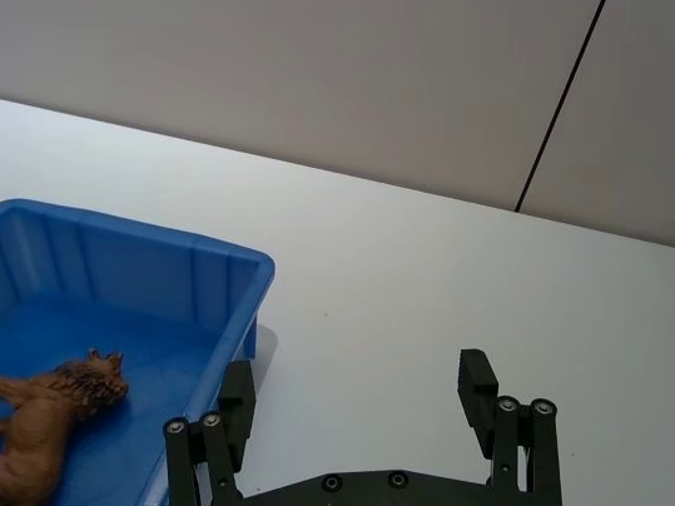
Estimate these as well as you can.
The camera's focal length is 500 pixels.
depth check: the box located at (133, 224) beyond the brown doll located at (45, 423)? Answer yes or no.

Yes.

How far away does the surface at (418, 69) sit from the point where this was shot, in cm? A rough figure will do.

About 47 centimetres.

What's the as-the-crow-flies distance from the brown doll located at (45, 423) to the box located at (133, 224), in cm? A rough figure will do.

roughly 12 centimetres

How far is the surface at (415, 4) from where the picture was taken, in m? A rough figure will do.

It's 0.44 metres away.

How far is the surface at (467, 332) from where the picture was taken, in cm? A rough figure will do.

Estimated at 38 centimetres.

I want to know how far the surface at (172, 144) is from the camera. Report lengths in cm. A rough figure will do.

It's roughly 53 centimetres from the lens.

